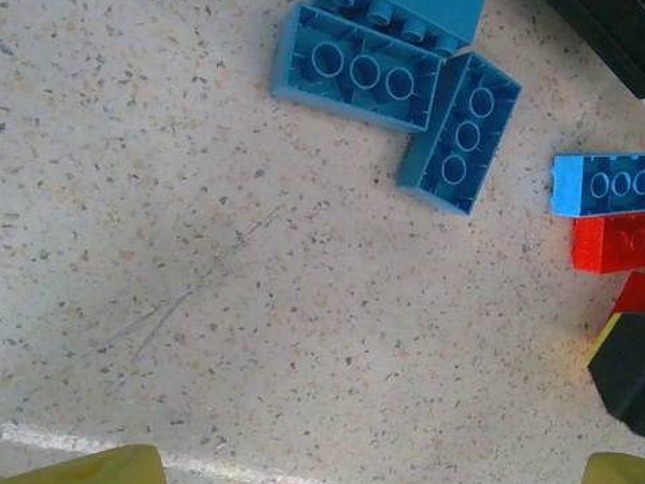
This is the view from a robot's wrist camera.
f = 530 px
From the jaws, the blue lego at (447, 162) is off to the right as seen in the photo.
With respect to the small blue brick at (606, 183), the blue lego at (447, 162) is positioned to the left in the frame.
